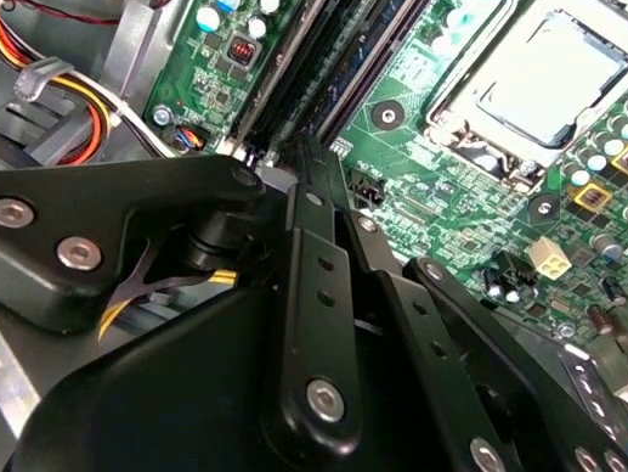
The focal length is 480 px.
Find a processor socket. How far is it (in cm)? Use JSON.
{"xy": [560, 52], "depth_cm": 15.6}
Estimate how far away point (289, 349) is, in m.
0.070
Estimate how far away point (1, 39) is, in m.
0.148
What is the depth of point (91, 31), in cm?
18.6
